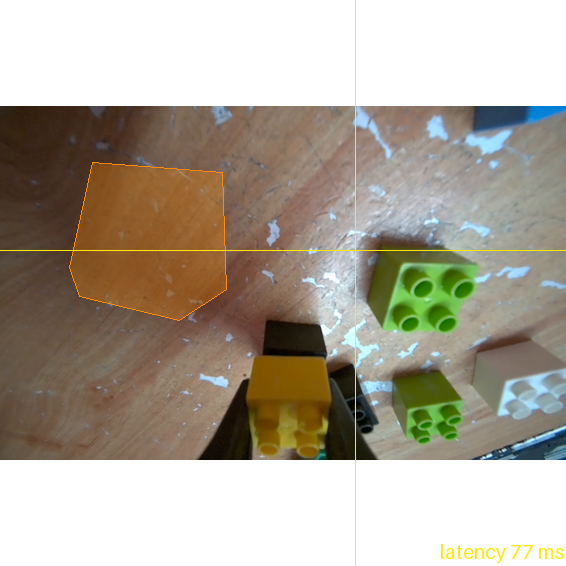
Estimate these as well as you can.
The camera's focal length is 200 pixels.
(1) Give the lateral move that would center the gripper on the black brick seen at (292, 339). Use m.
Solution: right 0.003
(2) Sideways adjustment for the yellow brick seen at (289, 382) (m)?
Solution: right 0.001
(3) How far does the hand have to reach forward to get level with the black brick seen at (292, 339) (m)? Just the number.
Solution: 0.015
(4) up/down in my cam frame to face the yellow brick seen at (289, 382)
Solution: up
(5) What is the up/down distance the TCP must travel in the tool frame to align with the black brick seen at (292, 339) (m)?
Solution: up 0.016
